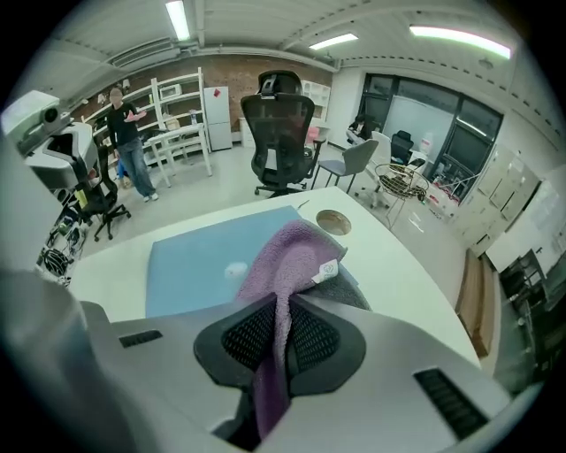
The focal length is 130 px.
**Question:** For this image, determine the depth of the purple cloth @ [287, 257].
**Answer:** 0.12 meters

**Question:** Report the depth value at the point at [221, 206].
**Answer:** 1.44 meters

**Question:** How far does the camera sit from the point at [180, 209]?
**Answer:** 1.37 meters

**Question:** How much distance separates the camera from the point at [189, 152]?
**Answer:** 2.73 meters

**Question:** Which is farther from the spot the photo was taken from, the point at [371, 149] or the point at [240, 326]?
**Answer:** the point at [371, 149]

